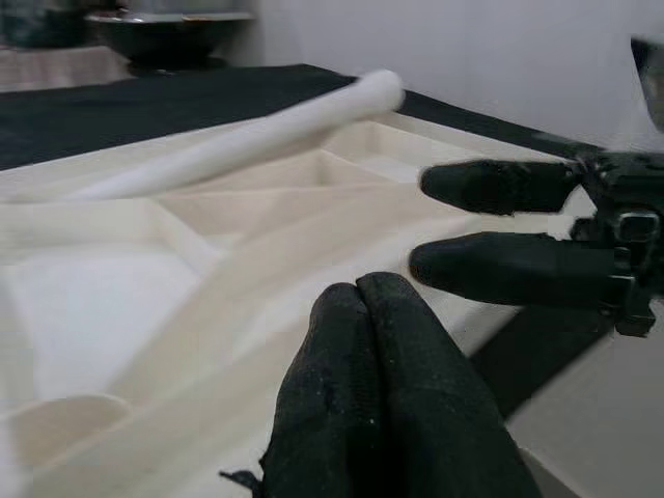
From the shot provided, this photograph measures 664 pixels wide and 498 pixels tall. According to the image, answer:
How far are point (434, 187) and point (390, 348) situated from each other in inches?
6.18

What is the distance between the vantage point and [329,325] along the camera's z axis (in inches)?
2.92

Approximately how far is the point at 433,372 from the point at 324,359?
0.02 meters

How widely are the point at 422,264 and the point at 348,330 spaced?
0.10 meters

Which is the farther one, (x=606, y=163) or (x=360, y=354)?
(x=606, y=163)

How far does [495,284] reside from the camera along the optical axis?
0.497ft

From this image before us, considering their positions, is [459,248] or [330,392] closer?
[330,392]

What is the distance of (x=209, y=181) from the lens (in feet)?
1.32

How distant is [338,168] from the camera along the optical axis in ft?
1.41

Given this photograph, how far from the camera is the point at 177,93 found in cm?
86.7

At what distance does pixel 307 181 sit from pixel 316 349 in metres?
0.38

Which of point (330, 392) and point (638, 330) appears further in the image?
point (638, 330)

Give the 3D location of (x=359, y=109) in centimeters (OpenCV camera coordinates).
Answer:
(3.3, -17.5, 52.4)

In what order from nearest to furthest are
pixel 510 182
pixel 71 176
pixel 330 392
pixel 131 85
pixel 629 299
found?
pixel 330 392 → pixel 629 299 → pixel 510 182 → pixel 71 176 → pixel 131 85

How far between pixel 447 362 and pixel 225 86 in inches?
36.27

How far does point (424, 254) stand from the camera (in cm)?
16.5

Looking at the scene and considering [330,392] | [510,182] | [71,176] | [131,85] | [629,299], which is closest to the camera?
[330,392]

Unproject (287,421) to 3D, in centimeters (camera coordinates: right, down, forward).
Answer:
(-0.7, 2.5, 6.1)

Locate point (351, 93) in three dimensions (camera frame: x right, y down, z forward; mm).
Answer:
(23, -195, 526)

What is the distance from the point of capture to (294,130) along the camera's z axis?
46.4 cm

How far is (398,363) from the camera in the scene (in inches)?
2.56

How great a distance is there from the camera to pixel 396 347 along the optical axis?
68 millimetres

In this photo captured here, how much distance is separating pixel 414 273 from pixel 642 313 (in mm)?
81
